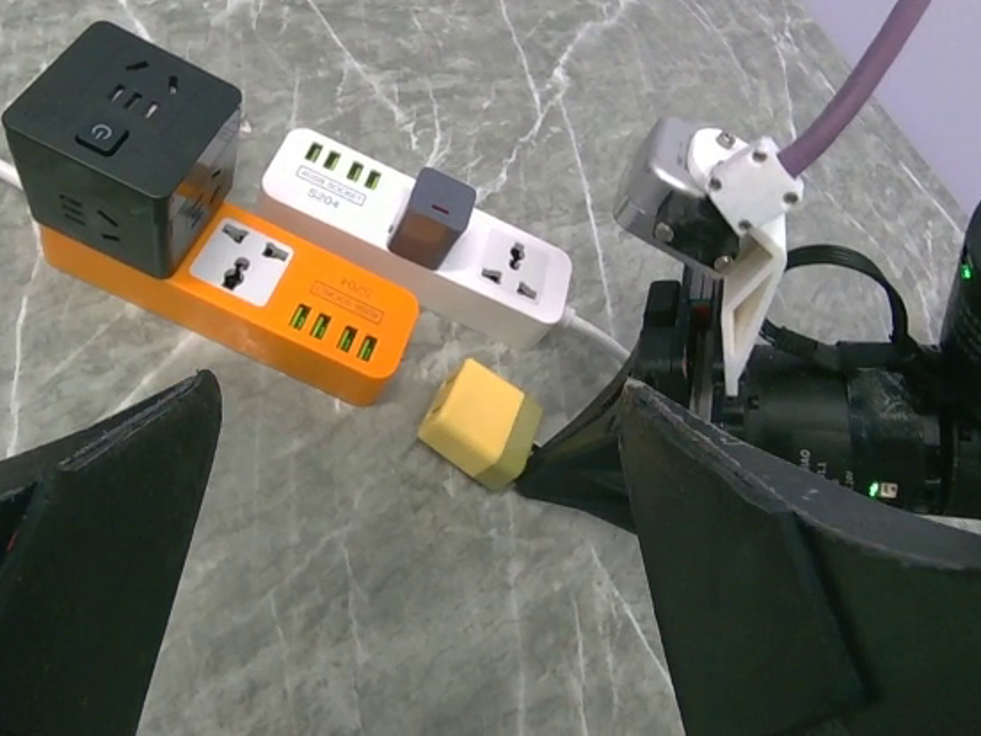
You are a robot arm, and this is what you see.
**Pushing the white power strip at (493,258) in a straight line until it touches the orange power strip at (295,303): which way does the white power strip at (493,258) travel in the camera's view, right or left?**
left

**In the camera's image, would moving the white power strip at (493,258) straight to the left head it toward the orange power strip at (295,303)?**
yes

